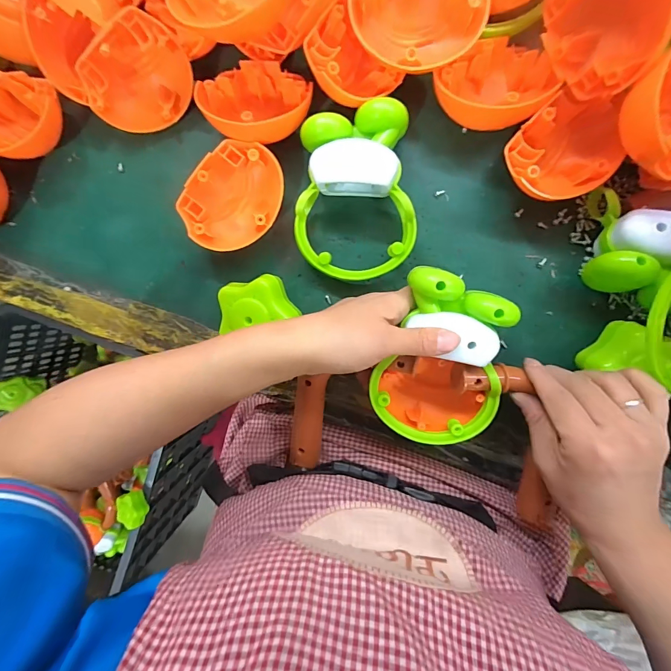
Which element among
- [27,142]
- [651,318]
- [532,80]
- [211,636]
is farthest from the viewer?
[27,142]

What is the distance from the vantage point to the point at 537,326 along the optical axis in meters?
0.306

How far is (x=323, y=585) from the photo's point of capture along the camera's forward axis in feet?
0.573

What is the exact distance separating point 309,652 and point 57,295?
37.8 centimetres

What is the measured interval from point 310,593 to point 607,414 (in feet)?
0.678

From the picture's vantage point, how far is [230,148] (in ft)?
0.957

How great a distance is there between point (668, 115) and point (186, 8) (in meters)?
0.338

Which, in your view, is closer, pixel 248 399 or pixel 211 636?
pixel 211 636

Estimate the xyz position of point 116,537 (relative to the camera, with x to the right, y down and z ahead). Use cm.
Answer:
(-46.8, 43.2, 75.7)

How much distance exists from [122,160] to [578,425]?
435 millimetres

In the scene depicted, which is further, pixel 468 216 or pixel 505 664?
pixel 468 216

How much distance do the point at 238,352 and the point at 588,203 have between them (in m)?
0.294

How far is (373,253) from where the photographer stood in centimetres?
31.6

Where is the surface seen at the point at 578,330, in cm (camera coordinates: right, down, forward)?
(20.6, -0.4, 30.1)

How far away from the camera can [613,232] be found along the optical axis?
10.22 inches

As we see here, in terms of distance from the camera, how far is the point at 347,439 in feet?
1.109

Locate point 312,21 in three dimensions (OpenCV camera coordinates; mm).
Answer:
(-16, -220, 249)

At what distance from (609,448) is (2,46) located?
0.559 m

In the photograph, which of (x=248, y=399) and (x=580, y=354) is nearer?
(x=580, y=354)

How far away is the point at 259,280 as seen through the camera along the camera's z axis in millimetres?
284

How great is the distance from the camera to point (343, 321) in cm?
23.2

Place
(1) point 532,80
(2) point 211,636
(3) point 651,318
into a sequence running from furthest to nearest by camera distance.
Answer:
1. (1) point 532,80
2. (3) point 651,318
3. (2) point 211,636

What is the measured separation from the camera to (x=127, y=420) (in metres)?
0.218
